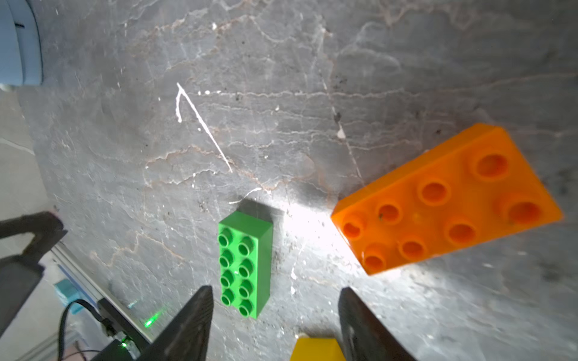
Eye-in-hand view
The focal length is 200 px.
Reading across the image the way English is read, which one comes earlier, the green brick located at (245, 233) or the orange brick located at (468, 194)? The green brick.
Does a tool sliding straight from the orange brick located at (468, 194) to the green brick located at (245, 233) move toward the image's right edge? No.
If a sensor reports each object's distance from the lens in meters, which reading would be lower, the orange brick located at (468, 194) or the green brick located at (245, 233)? The orange brick.
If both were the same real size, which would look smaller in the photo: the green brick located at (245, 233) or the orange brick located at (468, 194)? The green brick.
